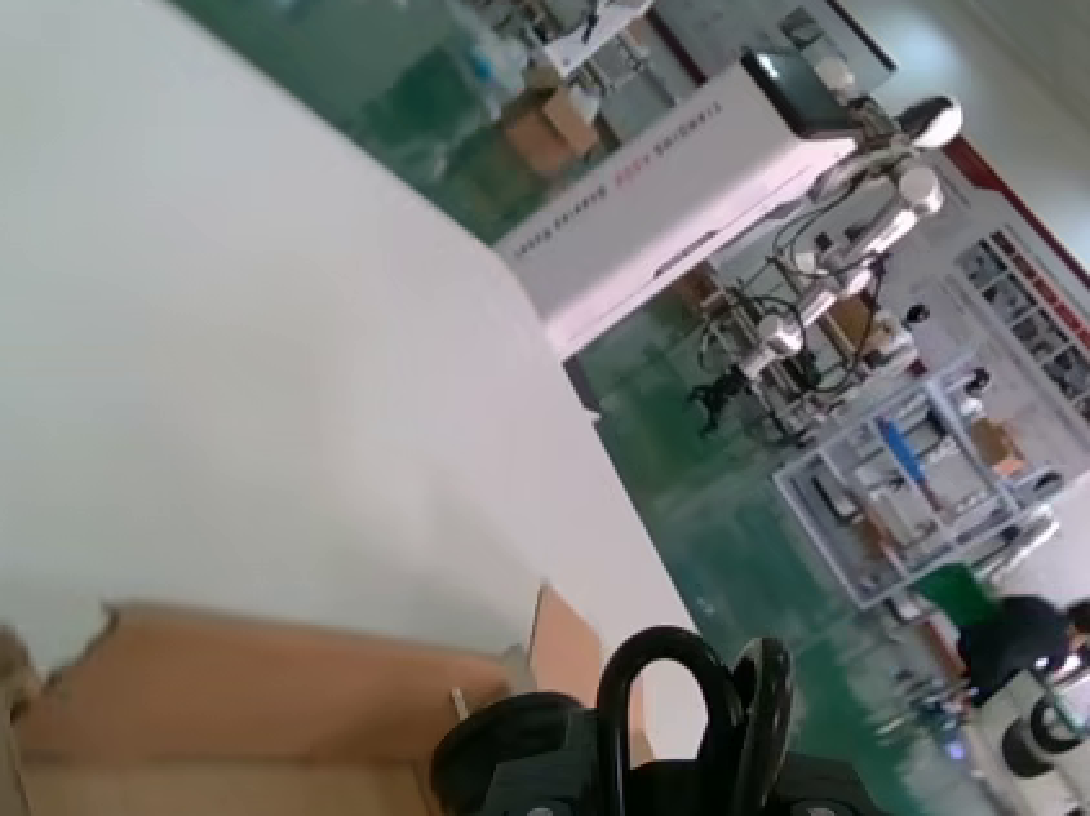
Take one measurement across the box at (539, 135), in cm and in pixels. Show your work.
Physical size: about 37.4 cm
Endpoints: (517, 153), (574, 109)
Size in pixels = sqrt((574 - 517)^2 + (153 - 109)^2) = 72 px
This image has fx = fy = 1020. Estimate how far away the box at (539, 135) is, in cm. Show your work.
Depth = focal length * physical size / size in pixels = 1020 * 37.4 / 72 = 529.8 cm
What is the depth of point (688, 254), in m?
2.34
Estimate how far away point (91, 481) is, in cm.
32.2
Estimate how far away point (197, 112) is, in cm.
55.7
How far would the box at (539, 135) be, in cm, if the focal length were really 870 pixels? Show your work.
Depth = focal length * physical size / size in pixels = 870 * 37.4 / 72 = 451.9 cm
